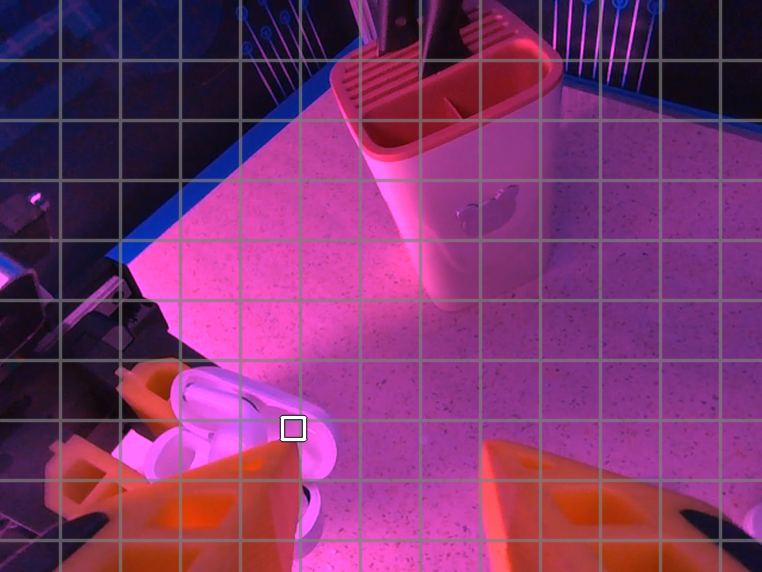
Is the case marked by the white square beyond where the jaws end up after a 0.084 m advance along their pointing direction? no
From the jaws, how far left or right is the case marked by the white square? 0.029 m to the left
